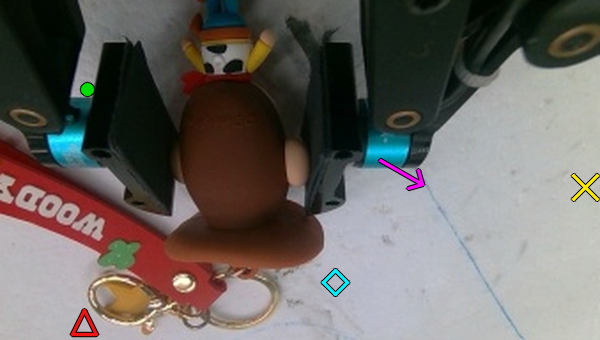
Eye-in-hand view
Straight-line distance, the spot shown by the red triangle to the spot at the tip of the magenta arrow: 13.1 cm.
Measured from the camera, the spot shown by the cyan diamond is 13.2 cm away.
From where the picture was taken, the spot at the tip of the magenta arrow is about 11.4 cm away.
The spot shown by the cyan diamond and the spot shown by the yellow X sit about 8.0 cm from each other.
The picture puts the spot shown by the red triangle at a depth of 13.8 cm.
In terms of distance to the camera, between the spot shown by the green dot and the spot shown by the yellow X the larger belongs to the spot shown by the yellow X.
